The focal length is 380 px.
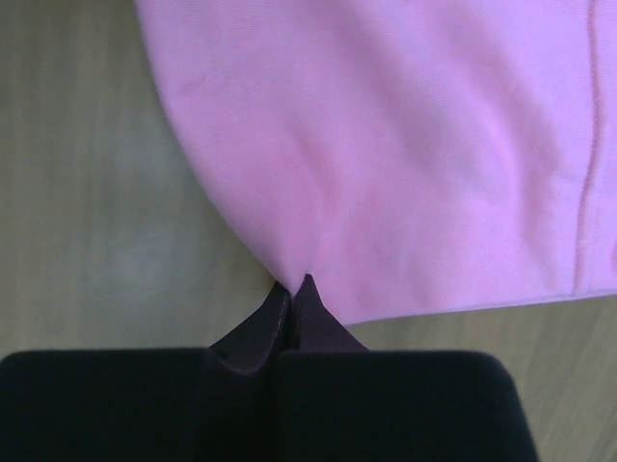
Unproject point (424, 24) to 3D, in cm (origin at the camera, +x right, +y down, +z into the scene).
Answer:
(4.2, -7.7, 13.8)

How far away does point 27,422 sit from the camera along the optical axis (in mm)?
30

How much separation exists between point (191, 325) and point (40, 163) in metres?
0.090

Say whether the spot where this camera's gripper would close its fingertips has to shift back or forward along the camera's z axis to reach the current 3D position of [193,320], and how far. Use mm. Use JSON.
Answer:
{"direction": "forward", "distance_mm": 23}

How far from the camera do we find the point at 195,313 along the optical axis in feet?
0.561

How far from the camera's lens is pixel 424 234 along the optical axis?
0.163 metres

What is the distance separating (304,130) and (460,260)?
0.088 metres

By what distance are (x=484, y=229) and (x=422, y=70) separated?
72mm

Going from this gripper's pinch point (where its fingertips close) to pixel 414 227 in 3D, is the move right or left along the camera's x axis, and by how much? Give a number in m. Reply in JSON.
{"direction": "right", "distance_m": 0.049}

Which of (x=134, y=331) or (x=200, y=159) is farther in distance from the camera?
(x=134, y=331)

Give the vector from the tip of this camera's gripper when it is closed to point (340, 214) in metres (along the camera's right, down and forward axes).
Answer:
(0.018, -0.027, 0.010)

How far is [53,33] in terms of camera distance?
0.133 metres

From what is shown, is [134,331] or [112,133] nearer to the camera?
[112,133]

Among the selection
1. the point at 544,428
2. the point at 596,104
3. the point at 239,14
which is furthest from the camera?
the point at 544,428

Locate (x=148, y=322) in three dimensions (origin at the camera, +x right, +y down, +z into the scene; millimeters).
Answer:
(-72, 40, 170)

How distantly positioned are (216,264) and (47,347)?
85mm

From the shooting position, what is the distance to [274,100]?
144 millimetres

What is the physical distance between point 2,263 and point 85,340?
1.82 inches

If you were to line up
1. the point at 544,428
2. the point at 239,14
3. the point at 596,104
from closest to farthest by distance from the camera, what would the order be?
the point at 239,14
the point at 596,104
the point at 544,428

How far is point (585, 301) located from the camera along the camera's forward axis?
0.637 ft

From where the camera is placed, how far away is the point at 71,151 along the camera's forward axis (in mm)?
145

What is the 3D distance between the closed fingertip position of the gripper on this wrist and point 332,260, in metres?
0.022

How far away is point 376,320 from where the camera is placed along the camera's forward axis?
7.18 inches

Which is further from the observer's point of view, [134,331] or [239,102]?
[134,331]

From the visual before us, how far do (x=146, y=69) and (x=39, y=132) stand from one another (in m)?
0.047

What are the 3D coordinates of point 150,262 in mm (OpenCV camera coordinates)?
(-68, 12, 162)

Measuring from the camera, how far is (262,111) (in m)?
0.145
